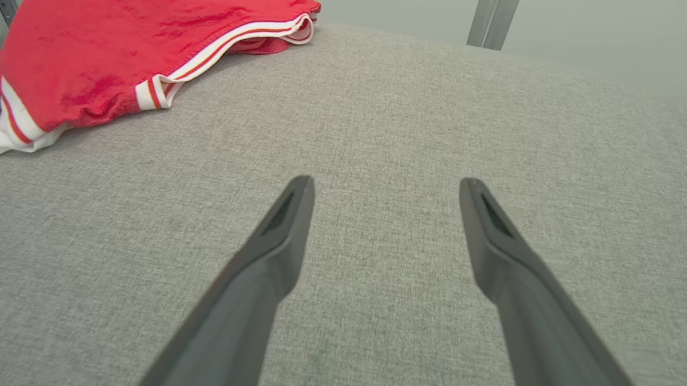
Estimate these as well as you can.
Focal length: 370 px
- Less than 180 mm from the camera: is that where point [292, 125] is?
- No
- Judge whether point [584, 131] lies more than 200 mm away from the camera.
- Yes
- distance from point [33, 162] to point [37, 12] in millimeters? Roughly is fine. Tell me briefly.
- About 110 mm.
